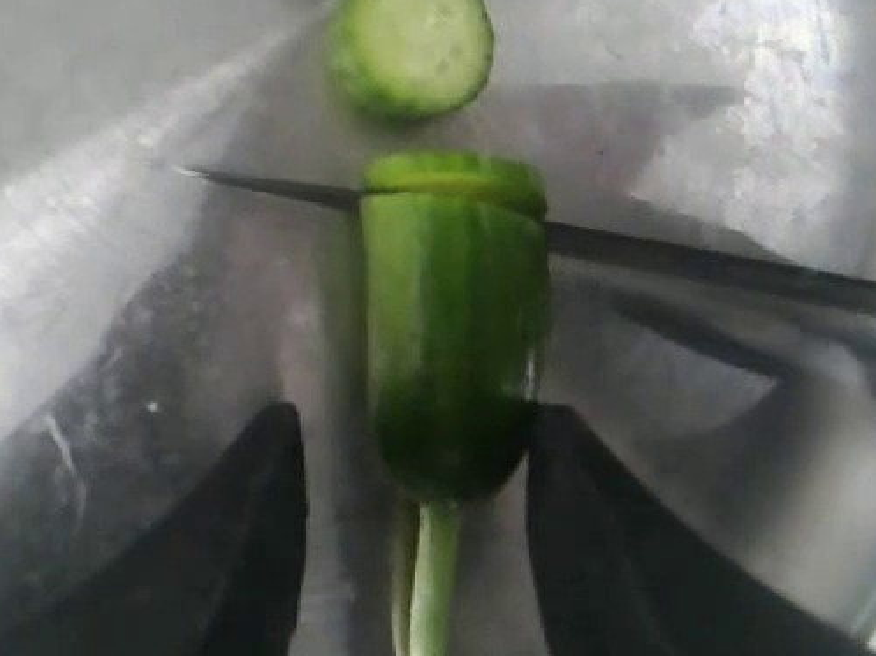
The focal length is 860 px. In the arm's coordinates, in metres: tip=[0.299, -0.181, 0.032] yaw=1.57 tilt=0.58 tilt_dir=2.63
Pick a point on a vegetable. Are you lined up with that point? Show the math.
Vegetable: pixel (449, 345)
Going straight down, the gripper lands at: (415, 468)
Error right in the picture: about -0.001 m
Error up in the picture: about 0.017 m
Picture right, in the arm's axes = (cos(yaw), sin(yaw)) = (cos(1.57), sin(1.57)) = (0.001, 1.000)
Picture up, in the arm's axes = (-sin(yaw), cos(yaw)) = (-1.000, 0.001)
Move = error right * picture right + error up * picture up = -0.001 * (0.001, 1.000) + 0.017 * (-1.000, 0.001) = (-0.017, -0.001) m
New position = tip + move = (0.299, -0.181) + (-0.017, -0.001) = (0.282, -0.182) m
Distance to move = sqrt((-0.017)^2 + (-0.001)^2) = 0.017 m
Lined up (within 0.02 m)? 0.017 < 0.02, so yes
